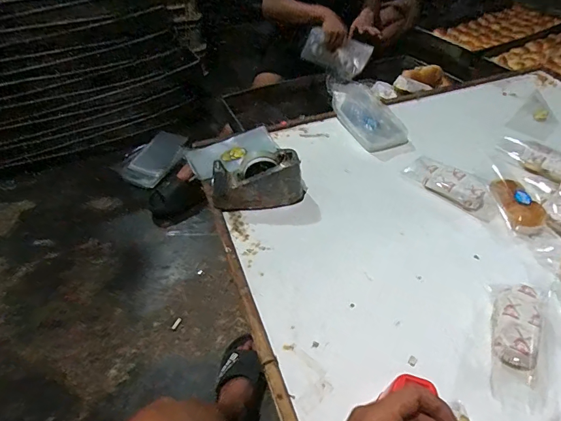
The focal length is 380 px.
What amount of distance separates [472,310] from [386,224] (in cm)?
24.0

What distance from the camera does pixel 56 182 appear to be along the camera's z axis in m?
1.22

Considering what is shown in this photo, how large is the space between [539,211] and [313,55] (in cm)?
91.5

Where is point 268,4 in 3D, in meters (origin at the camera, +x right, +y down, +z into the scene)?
(-0.045, -0.742, 1.372)

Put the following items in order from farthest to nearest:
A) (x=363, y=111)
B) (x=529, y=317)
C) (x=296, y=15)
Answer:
(x=296, y=15) → (x=363, y=111) → (x=529, y=317)

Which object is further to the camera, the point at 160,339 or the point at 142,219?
the point at 142,219

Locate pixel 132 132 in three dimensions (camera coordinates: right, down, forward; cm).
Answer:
(-55.2, -29.3, 142.0)

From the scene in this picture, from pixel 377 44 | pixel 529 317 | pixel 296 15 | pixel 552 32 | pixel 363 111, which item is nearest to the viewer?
pixel 529 317

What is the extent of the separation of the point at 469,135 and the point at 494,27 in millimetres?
1224

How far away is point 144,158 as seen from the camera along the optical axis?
1.41 meters

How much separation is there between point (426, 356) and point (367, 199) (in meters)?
0.38

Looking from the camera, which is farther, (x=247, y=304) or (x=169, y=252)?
(x=169, y=252)

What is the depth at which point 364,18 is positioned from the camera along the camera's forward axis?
131.7cm

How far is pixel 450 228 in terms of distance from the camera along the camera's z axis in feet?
2.68

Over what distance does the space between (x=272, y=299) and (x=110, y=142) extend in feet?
3.15

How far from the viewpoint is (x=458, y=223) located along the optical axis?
32.43 inches

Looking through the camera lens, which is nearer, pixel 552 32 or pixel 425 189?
pixel 425 189

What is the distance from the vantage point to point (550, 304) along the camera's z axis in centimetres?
68.7

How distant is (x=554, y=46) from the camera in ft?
5.75

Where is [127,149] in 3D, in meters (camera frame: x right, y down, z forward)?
(-0.550, -0.220, 1.361)

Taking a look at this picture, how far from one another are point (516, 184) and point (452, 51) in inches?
42.26

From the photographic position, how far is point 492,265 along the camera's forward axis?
74.3 centimetres

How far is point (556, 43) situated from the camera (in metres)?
1.76
